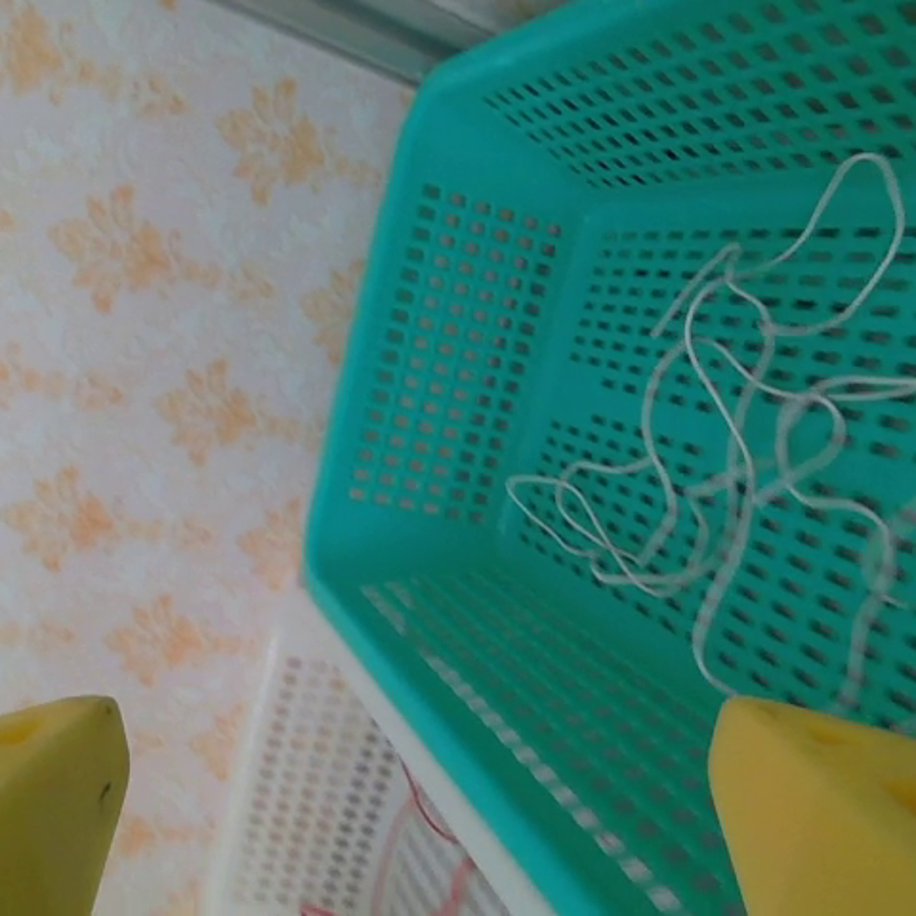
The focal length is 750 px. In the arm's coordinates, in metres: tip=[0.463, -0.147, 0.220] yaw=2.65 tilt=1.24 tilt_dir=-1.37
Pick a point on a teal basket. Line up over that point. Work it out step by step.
Teal basket: pixel (588, 153)
Spot straight below the gripper: right of the image
Gap right in the image ≈ -0.112 m
Gap up in the image ≈ 0.244 m
Image right, in the arm's axes = (cos(yaw), sin(yaw)) = (cos(2.65), sin(2.65)) = (-0.882, 0.472)
Image up, in the arm's axes = (-sin(yaw), cos(yaw)) = (-0.472, -0.882)
Move = gap right × image right + gap up × image up = -0.112 × (-0.882, 0.472) + 0.244 × (-0.472, -0.882) = (-0.016, -0.268) m
Goal = tip + move = (0.463, -0.147) + (-0.016, -0.268) = (0.447, -0.415) m
Length of the move = √((-0.016)² + (-0.268)²) = 0.268 m
Lined up before the move (within 0.02 m)? 0.268 ≥ 0.02, so no
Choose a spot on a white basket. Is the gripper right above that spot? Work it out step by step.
White basket: pixel (321, 787)
Spot straight below the gripper: right of the image
Gap right in the image ≈ -0.371 m
Gap up in the image ≈ -0.031 m
Image right, in the arm's axes = (cos(yaw), sin(yaw)) = (cos(2.65), sin(2.65)) = (-0.882, 0.472)
Image up, in the arm's axes = (-sin(yaw), cos(yaw)) = (-0.472, -0.882)
Move = gap right × image right + gap up × image up = -0.371 × (-0.882, 0.472) + (-0.031) × (-0.472, -0.882) = (0.342, -0.148) m
Goal = tip + move = (0.463, -0.147) + (0.342, -0.148) = (0.805, -0.295) m
Length of the move = √(0.342² + (-0.148)²) = 0.373 m
Lined up (within 0.02 m)? 0.373 ≥ 0.02, so no
